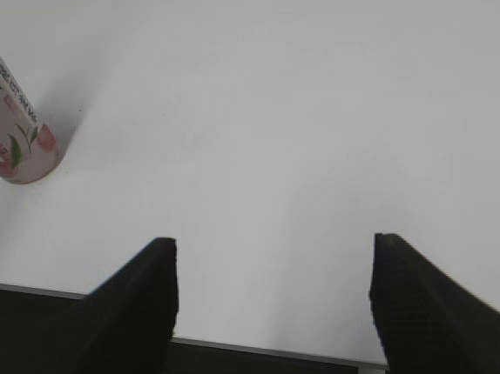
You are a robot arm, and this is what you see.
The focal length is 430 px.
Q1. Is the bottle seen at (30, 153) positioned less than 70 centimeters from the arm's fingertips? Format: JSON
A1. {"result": true}

